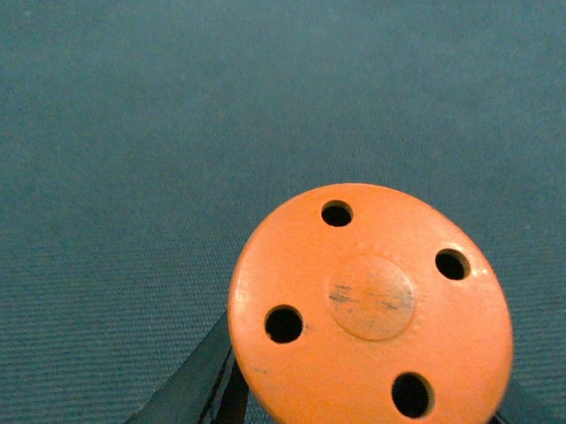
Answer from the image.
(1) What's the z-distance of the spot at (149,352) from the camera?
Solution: approx. 15.4 centimetres
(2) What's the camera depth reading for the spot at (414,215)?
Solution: approx. 7.2 centimetres
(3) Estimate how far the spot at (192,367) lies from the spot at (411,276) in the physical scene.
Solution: approx. 4.5 centimetres
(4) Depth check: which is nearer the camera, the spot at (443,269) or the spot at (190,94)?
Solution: the spot at (443,269)
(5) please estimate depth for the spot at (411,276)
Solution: approx. 6.7 centimetres
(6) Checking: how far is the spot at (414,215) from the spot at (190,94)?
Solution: approx. 25.5 centimetres
